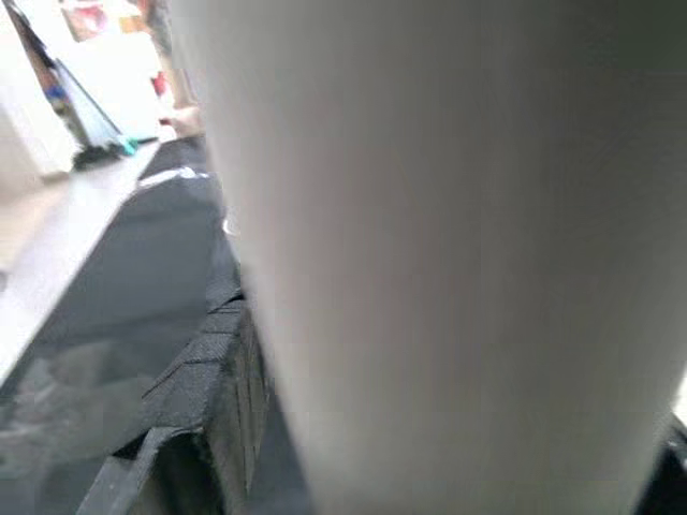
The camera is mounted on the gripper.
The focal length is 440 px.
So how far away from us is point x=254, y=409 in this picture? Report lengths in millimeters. 78 mm
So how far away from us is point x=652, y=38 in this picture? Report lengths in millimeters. 42 mm
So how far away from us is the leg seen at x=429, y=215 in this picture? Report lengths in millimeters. 47 mm
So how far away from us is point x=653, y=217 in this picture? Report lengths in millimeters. 46 mm
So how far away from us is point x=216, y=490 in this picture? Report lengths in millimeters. 61 mm
